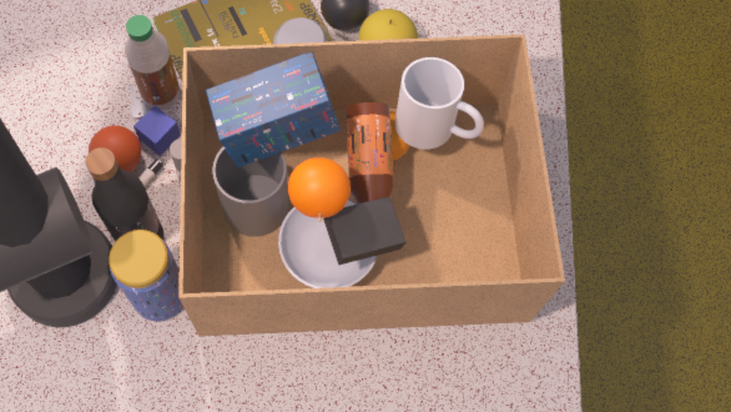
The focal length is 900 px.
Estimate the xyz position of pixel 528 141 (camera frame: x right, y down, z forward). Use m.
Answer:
(0.188, -0.075, 1.058)

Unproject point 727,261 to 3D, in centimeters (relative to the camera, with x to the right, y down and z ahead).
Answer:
(77.7, 11.8, 200.2)

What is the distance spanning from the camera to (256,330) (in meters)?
1.072

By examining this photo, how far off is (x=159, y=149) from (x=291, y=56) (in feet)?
0.734

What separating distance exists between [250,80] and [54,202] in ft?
0.816

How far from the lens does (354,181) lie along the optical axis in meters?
1.069

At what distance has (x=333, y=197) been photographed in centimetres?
97.6

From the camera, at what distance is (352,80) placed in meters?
1.128

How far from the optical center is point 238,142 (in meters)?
0.987

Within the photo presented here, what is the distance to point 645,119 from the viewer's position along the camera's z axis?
6.959 feet

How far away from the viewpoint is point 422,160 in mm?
1181

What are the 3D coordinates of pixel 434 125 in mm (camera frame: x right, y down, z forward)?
(81, -95, 1063)

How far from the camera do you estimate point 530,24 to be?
4.162 feet

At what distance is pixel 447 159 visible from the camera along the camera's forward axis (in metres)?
1.183
